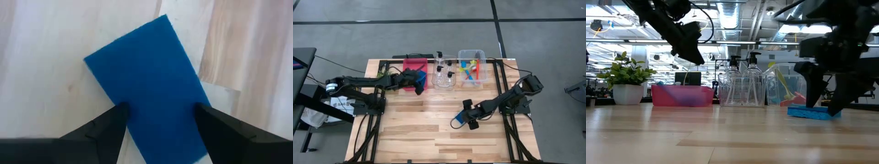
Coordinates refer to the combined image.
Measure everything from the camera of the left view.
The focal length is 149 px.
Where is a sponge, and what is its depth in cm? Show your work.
Location: (151, 91)
Endpoints: (130, 114), (198, 77)
Size in pixels = √((198 − 130)² + (114 − 77)²) = 77 px
Physical size ≈ 5.2 cm
Distance = focal length × physical size / size in pixels = 149 × 5.2 / 77 = 10.1 cm
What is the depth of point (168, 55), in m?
0.096
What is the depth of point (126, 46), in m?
0.091
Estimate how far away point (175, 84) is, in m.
0.099
